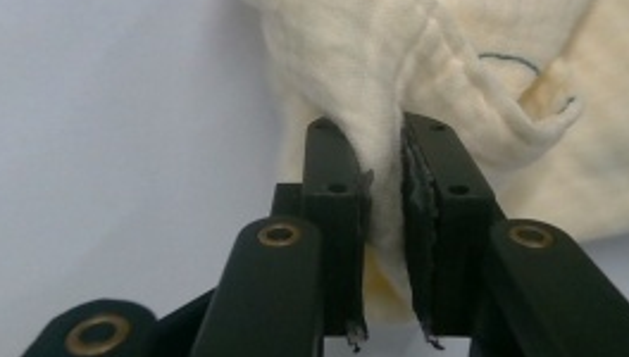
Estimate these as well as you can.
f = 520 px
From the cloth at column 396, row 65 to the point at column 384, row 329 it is 7 cm.
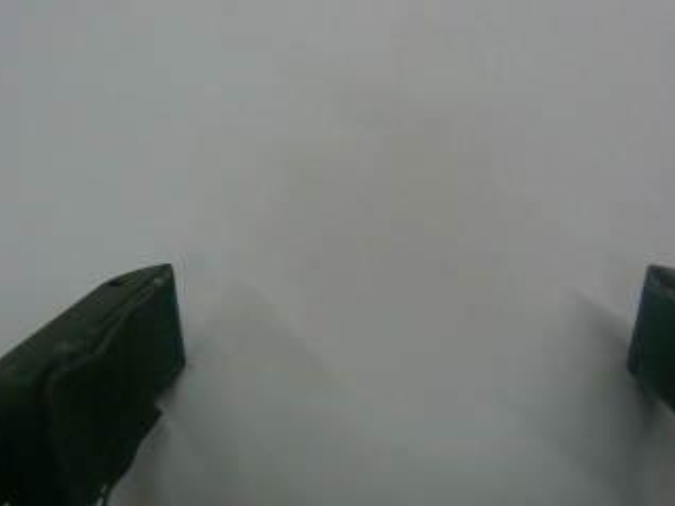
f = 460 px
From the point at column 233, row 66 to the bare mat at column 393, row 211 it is 7 cm.
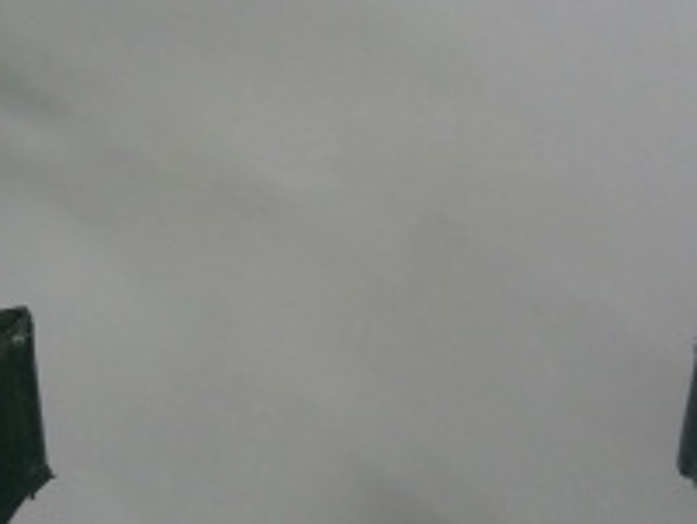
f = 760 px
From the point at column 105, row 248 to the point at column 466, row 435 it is 10 cm.
